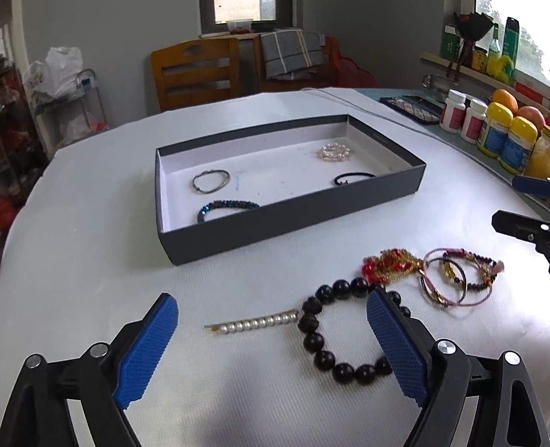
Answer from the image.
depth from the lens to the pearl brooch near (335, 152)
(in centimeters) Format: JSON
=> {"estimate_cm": 36}
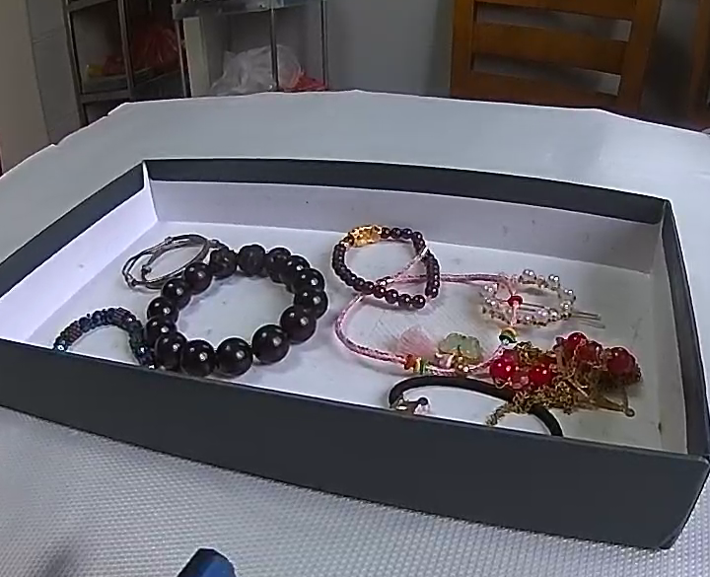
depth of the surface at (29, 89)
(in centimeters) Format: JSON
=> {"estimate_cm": 216}
